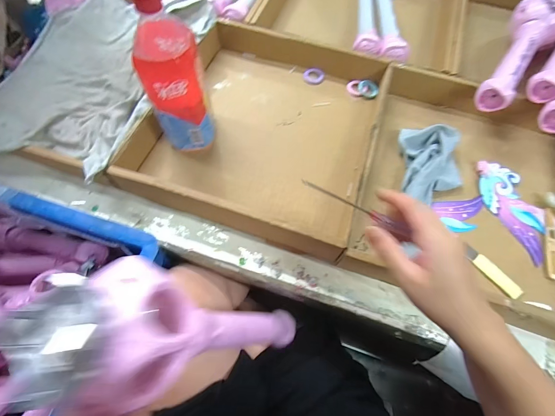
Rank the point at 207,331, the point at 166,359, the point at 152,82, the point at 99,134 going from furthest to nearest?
the point at 99,134 > the point at 152,82 > the point at 207,331 > the point at 166,359

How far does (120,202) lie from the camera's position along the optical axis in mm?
446

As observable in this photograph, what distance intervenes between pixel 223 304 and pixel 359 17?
63.3cm

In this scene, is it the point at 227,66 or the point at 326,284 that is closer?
the point at 326,284

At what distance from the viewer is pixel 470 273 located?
0.802 feet

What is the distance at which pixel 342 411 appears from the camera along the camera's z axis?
1.405 ft

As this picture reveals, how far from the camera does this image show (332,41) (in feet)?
1.928

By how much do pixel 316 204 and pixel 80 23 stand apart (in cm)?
50.8

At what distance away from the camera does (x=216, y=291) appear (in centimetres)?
42.5

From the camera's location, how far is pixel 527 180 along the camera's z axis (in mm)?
471

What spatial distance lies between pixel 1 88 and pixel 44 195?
176mm

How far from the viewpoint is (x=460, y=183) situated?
1.516ft

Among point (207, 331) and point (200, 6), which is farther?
point (200, 6)

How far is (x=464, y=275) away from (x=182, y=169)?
1.304 feet

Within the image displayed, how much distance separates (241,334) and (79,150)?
36.0 cm

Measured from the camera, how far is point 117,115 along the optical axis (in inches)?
17.64

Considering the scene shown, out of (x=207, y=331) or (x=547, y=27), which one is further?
(x=547, y=27)

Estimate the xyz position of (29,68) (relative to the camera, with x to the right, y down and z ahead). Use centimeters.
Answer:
(-38.9, -22.0, 45.7)

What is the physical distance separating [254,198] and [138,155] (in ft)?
0.632

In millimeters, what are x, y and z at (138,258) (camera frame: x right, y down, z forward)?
(-105, 38, 221)

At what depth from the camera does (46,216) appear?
41.7 centimetres

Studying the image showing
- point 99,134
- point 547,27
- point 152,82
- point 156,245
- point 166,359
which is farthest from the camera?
point 547,27

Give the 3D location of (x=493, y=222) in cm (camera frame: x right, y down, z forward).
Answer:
(32.6, 2.2, 44.0)
